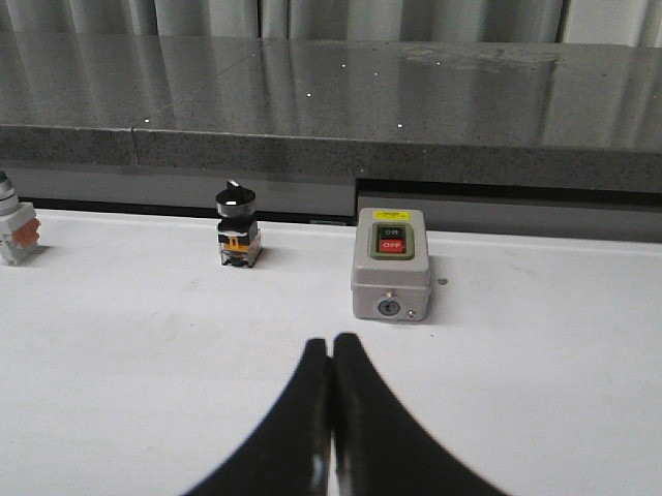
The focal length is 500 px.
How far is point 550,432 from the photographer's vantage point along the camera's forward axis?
29.5cm

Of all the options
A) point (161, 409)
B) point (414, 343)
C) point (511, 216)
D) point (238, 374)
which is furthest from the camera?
point (511, 216)

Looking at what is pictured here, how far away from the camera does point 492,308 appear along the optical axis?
395mm

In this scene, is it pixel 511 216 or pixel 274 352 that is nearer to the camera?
pixel 274 352

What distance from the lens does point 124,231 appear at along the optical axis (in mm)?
515

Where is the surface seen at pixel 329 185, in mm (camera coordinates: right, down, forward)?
(-6, -51, 501)

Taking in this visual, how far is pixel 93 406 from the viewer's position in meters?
0.315

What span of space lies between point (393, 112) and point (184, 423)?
378mm

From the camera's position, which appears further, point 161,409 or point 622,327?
point 622,327

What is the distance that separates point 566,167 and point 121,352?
390 mm

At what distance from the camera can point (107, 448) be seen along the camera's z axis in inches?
11.32

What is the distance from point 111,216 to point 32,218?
0.309 feet

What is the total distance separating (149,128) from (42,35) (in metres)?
0.729

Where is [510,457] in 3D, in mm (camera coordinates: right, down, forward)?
(96, 121, 281)

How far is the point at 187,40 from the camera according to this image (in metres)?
0.975

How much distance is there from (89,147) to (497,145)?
39.1 cm

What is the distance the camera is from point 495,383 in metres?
0.327

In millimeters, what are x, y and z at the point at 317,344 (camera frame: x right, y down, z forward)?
(-4, 23, 106)

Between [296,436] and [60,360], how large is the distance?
1.099 ft

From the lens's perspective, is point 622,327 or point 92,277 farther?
point 92,277

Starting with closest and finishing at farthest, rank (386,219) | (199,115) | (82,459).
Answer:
(82,459), (386,219), (199,115)

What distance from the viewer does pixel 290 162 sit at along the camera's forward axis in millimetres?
483

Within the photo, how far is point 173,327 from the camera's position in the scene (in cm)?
38.0
